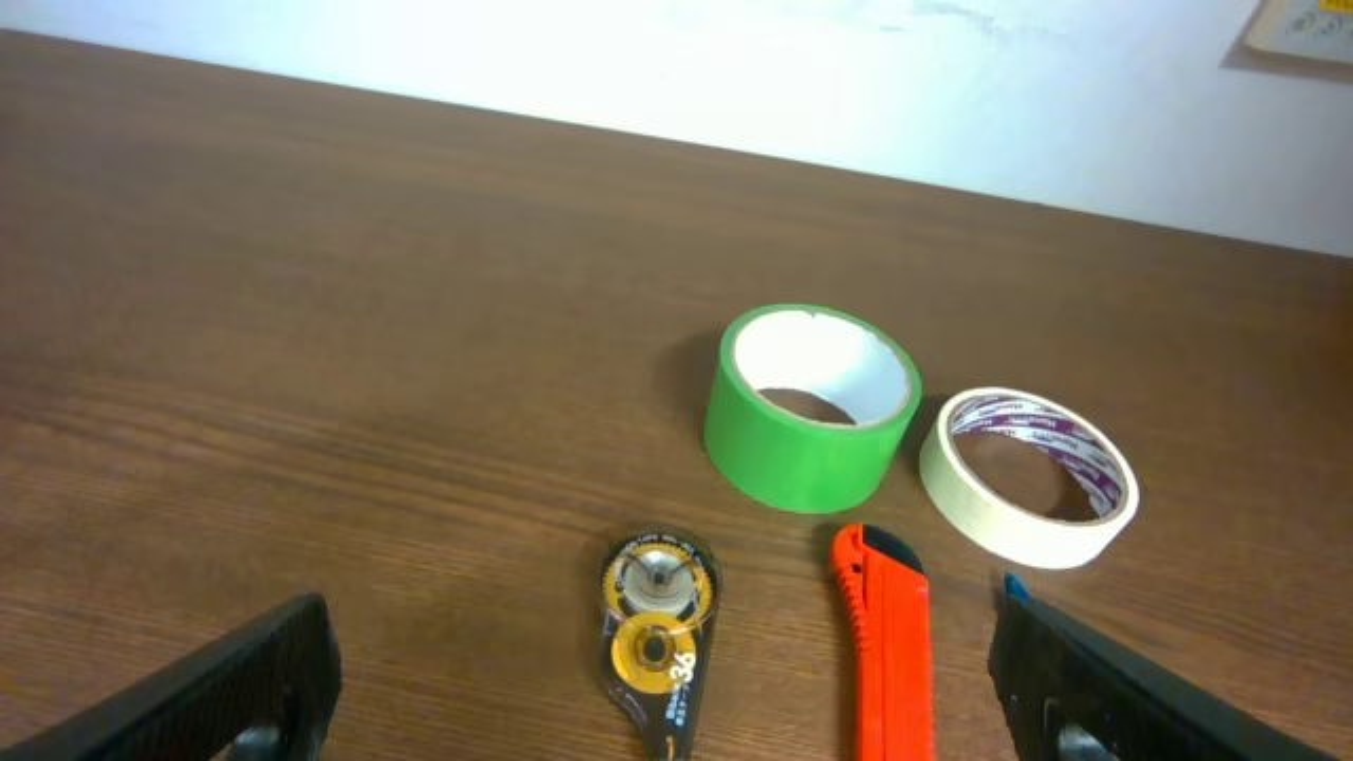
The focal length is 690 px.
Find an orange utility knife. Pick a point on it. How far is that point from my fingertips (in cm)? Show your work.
Where the fingertips would meet: pixel (668, 630), depth ≈ 9.5 cm
Orange utility knife: pixel (884, 588), depth ≈ 25.9 cm
Forward = object depth - fingertip depth = 25.9 - 9.5 = 16.4 cm
Right of the fingertips ≈ 8.1 cm
Down from the fingertips ≈ 4.5 cm
Distance = √(forward² + right² + down²) = √(16.4² + 8.1² + 4.5²) = 18.8 cm
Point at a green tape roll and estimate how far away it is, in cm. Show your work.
Location: (806, 463)
Opposite edges: (720, 367), (895, 451)
Span in pixels = √((895 - 720)² + (451 - 367)²) = 194 px
True span ≈ 8.1 cm
Distance from the camera = focal length · true span / span in pixels = 690 · 8.1 / 194 = 28.8 cm
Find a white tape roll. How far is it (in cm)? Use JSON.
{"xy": [1045, 542], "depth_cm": 28.4}
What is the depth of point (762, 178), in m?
0.560
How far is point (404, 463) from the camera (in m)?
0.294
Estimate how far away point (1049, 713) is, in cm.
8.2
